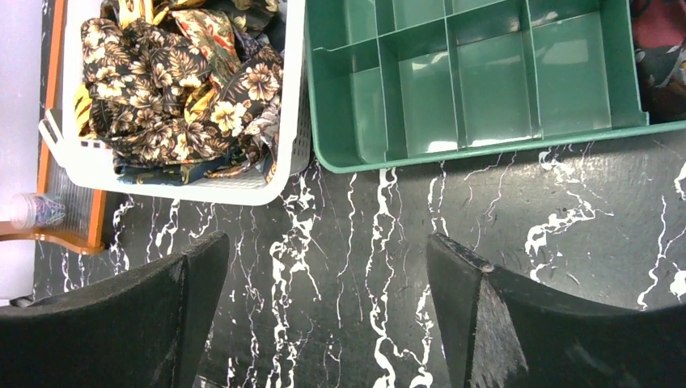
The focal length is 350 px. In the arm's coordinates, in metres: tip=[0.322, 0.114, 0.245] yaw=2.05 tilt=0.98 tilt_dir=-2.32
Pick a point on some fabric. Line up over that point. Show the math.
Fabric: pixel (663, 36)
Where the gripper would land: (435, 218)
Offset right in the picture ≈ 0.175 m
Offset up in the picture ≈ 0.138 m
Picture right, in the arm's axes = (cos(yaw), sin(yaw)) = (cos(2.05), sin(2.05)) = (-0.461, 0.887)
Picture up, in the arm's axes = (-sin(yaw), cos(yaw)) = (-0.887, -0.461)
Move = offset right × picture right + offset up × picture up = 0.175 × (-0.461, 0.887) + 0.138 × (-0.887, -0.461) = (-0.203, 0.092) m
New position = tip + move = (0.322, 0.114) + (-0.203, 0.092) = (0.119, 0.206) m
Length of the move = √((-0.203)² + 0.092²) = 0.223 m
Already lined up (within 0.02 m)? 0.223 ≥ 0.02, so no
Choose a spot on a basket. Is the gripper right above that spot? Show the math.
Basket: pixel (84, 157)
Where the gripper would land: (435, 218)
Offset right in the picture ≈ -0.423 m
Offset up in the picture ≈ 0.079 m
Picture right, in the arm's axes = (cos(yaw), sin(yaw)) = (cos(2.05), sin(2.05)) = (-0.461, 0.887)
Picture up, in the arm's axes = (-sin(yaw), cos(yaw)) = (-0.887, -0.461)
Move = offset right × picture right + offset up × picture up = -0.423 × (-0.461, 0.887) + 0.079 × (-0.887, -0.461) = (0.125, -0.412) m
New position = tip + move = (0.322, 0.114) + (0.125, -0.412) = (0.447, -0.298) m
Length of the move = √(0.125² + (-0.412)²) = 0.431 m
Lined up (within 0.02 m)? 0.431 ≥ 0.02, so no
